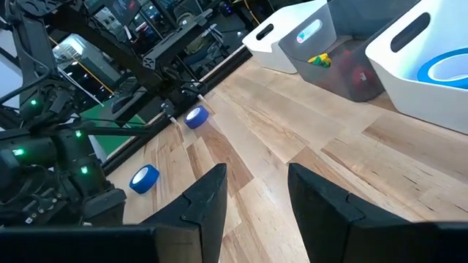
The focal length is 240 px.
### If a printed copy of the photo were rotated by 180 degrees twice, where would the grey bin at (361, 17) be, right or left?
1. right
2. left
1. right

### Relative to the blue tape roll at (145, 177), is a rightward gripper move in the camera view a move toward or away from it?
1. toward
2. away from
2. away from

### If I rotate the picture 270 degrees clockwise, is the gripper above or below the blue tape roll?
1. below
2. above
2. above

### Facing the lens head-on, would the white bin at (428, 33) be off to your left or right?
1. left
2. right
1. left

